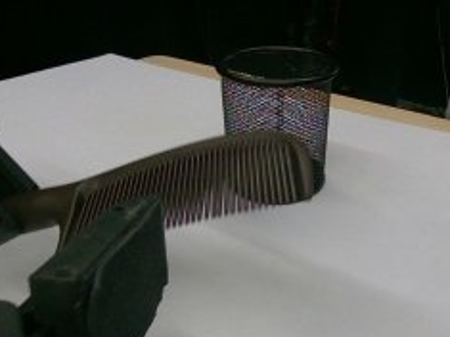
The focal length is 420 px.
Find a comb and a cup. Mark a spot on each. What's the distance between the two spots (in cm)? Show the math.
Comb: pixel (240, 173), depth ≈ 17.5 cm
Cup: pixel (288, 102), depth ≈ 27.8 cm
Gap in the image plane ≈ 5.5 cm
Depth gap = 27.8 - 17.5 = 10.3 cm
Distance = √(gap in the image plane² + depth gap²) = √(5.5² + 10.3²) = 11.7 cm
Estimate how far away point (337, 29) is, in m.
1.943
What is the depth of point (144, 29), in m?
1.537
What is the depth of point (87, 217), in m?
0.179
